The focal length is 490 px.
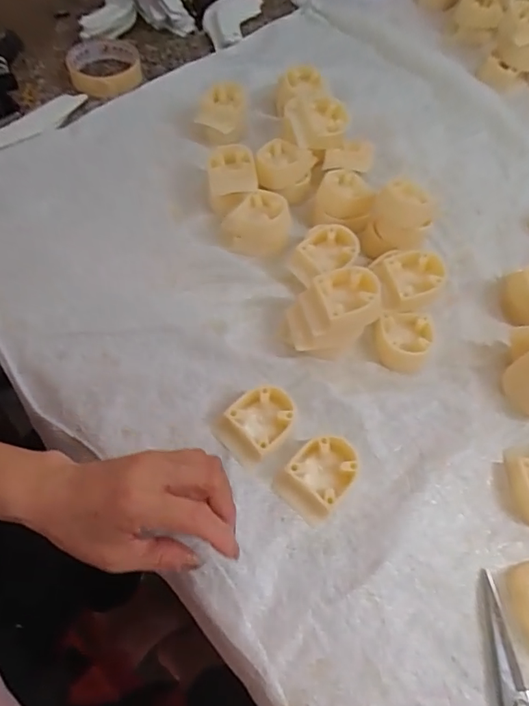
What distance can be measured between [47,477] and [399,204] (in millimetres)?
365

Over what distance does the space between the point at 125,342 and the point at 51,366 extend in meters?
0.063

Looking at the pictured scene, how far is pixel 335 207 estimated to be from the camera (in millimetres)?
483

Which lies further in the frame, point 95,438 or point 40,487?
point 95,438

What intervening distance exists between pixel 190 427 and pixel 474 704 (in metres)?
0.259

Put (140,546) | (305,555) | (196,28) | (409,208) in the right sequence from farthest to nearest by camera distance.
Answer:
1. (196,28)
2. (409,208)
3. (305,555)
4. (140,546)

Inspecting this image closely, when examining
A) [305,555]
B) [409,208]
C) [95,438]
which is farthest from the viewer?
[409,208]

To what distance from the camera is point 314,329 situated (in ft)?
1.260

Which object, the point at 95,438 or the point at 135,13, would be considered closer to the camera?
the point at 95,438

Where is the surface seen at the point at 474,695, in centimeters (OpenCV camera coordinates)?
(13.1, 21.3, 30.4)

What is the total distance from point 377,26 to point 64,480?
27.63 inches

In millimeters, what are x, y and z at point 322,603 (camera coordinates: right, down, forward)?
(38, 166, 323)

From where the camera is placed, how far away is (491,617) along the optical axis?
0.322 metres

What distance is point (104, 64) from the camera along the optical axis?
58.4cm

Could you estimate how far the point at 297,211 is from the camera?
502mm

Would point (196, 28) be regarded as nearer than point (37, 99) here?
No

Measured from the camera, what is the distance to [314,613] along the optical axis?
0.321 meters

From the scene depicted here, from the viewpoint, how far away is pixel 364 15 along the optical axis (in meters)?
0.675

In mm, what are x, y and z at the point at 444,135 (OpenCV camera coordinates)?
(213, -257, 578)

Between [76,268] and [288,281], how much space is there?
0.189 metres

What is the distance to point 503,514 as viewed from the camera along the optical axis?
1.189 feet

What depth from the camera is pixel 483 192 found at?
534 mm

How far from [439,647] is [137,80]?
0.623 meters
